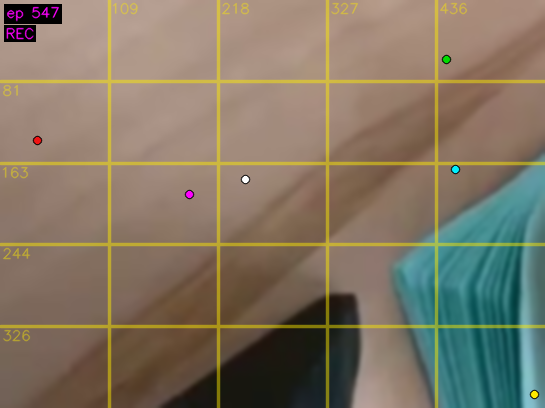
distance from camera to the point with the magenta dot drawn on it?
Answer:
Roughly 0.093 m.
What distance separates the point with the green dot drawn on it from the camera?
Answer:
Somewhere near 0.112 m.
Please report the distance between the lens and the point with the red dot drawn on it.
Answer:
Somewhere near 0.082 m.
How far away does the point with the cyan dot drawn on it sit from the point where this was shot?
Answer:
Somewhere near 0.119 m.
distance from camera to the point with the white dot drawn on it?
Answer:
0.097 m or so.
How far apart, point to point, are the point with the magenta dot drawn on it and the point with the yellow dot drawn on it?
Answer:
roughly 0.063 m
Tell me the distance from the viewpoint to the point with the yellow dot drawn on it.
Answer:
Roughly 0.118 m from the viewpoint.
